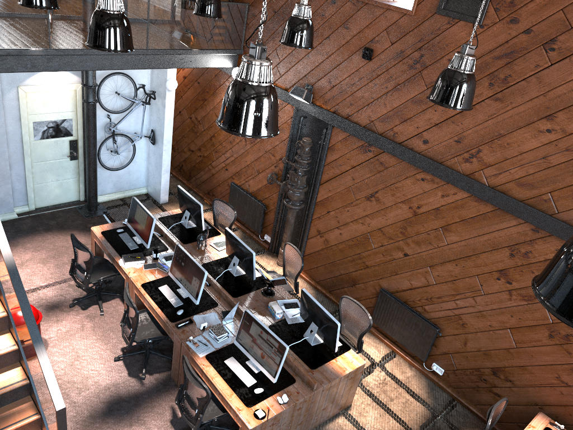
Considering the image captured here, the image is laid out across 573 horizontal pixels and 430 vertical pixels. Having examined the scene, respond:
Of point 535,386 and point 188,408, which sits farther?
point 535,386

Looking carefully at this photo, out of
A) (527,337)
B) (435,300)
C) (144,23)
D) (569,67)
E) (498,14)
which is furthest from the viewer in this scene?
(144,23)

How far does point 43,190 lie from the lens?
888cm

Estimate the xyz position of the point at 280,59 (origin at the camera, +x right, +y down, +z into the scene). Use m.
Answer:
(-0.10, -2.47, 7.86)

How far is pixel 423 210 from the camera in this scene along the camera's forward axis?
21.3ft

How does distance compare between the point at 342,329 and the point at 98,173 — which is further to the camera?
the point at 98,173

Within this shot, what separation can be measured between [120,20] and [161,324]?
11.4 feet

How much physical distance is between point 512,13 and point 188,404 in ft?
17.4

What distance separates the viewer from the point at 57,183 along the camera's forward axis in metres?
9.00

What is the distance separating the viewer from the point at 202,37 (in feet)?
25.8

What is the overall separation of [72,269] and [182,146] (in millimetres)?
4354

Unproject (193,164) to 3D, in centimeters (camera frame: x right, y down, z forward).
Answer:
(-196, -107, 1044)

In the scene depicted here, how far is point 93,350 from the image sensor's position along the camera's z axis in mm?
6354

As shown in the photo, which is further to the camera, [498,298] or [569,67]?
[498,298]

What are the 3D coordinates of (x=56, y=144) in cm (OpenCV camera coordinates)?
(-401, -122, 865)

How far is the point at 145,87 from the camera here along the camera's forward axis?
910 centimetres

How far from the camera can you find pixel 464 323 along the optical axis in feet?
21.0

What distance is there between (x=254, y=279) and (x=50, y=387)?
317 cm

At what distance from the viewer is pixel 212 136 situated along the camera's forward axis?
970 cm

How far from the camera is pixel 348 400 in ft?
20.3

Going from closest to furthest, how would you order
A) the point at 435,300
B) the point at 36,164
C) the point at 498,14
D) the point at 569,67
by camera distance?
the point at 569,67 < the point at 498,14 < the point at 435,300 < the point at 36,164

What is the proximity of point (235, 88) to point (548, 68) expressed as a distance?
140 inches

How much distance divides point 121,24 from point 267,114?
7.16 feet
